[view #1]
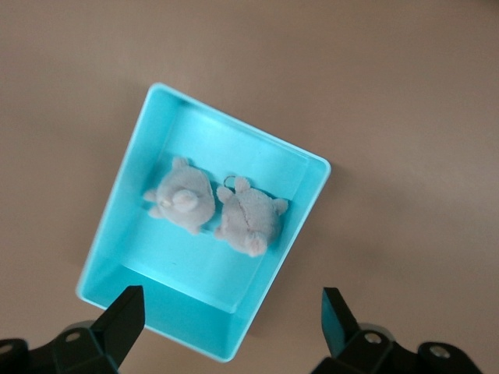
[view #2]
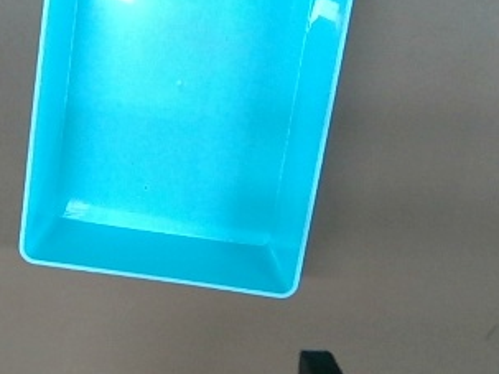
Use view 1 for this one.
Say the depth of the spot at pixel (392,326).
Looks like 51.8 centimeters.
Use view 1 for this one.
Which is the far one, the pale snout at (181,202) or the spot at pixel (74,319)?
The spot at pixel (74,319), I'd say.
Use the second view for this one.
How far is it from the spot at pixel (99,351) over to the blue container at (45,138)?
That's roughly 24.9 centimeters.
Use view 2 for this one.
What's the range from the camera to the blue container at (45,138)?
Around 54.3 centimeters.
